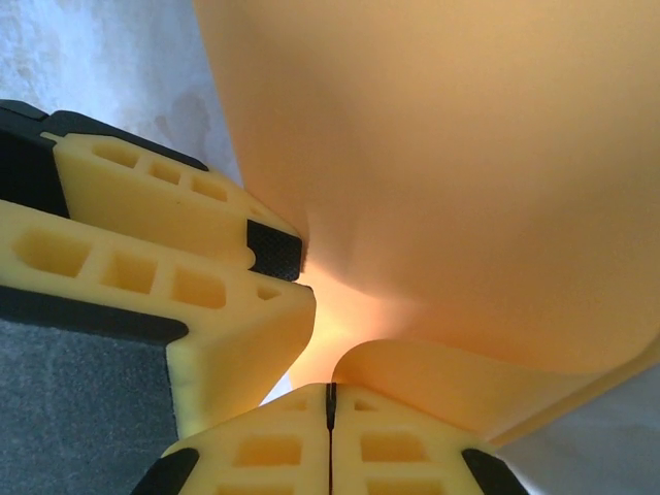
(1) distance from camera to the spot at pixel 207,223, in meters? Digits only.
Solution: 0.098
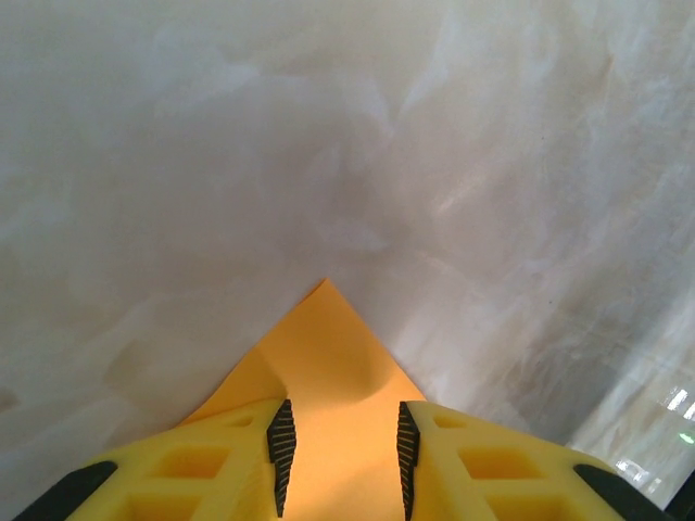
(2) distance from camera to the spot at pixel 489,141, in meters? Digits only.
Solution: 0.100
